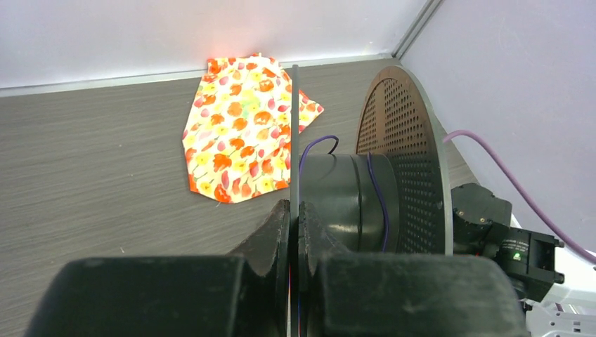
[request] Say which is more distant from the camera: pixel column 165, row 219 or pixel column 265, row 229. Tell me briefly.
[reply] Pixel column 165, row 219 is deeper.
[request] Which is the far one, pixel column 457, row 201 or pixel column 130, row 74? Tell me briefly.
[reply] pixel column 130, row 74
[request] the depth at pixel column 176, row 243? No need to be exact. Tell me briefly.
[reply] 55 centimeters or so.
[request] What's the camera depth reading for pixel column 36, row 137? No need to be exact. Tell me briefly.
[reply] Maybe 57 centimeters.
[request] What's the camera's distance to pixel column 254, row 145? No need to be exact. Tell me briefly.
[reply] 64 centimeters.
